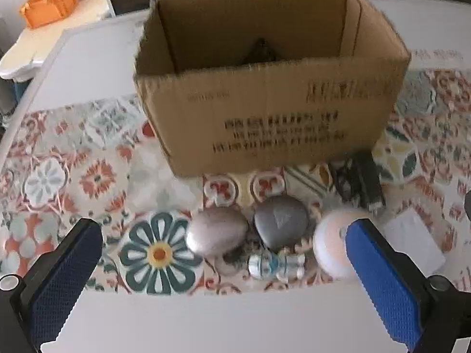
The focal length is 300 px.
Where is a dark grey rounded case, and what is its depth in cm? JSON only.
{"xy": [281, 227], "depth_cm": 26.2}
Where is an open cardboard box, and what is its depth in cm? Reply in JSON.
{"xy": [266, 79], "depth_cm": 21.8}
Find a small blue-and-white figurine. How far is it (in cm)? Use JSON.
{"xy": [275, 266], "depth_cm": 24.2}
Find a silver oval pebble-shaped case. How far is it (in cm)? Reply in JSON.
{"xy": [218, 237], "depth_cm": 26.4}
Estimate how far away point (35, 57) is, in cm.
108.0
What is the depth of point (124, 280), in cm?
26.8
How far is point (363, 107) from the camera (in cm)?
24.6
